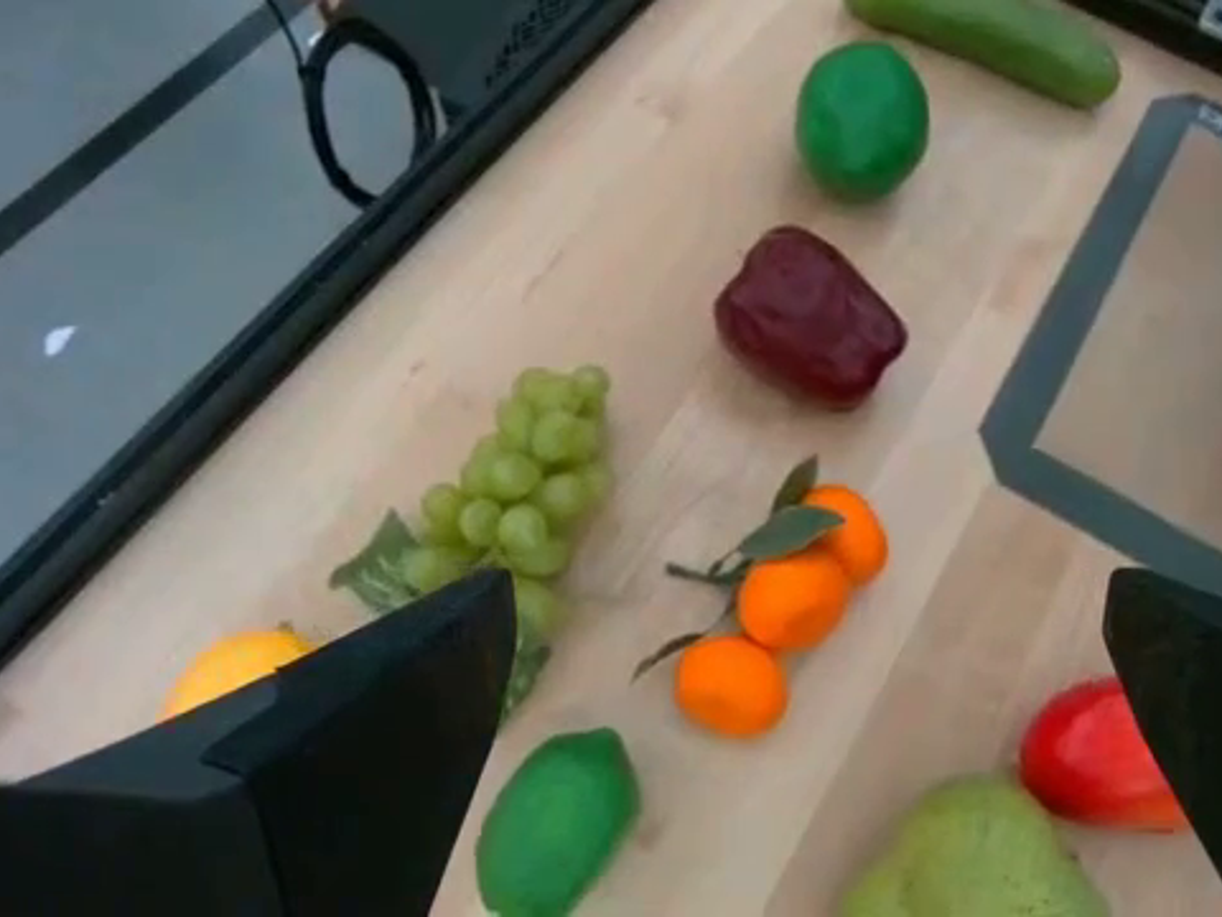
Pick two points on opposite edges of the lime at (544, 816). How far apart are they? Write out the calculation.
Real span ≈ 4.3 cm
Edges: (506, 787), (607, 863)
Apparent span = √((607 - 506)² + (863 - 787)²) = 126 px
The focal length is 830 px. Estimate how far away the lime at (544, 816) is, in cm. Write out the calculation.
Depth = focal length · real span / apparent span = 830 · 4.3 / 126 = 28.3 cm
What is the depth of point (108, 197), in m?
1.383
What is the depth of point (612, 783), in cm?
28.6
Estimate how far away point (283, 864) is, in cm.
6.2
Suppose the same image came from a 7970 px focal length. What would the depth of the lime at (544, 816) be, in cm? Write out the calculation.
Depth = focal length · real span / apparent span = 7970 · 4.3 / 126 = 272.0 cm
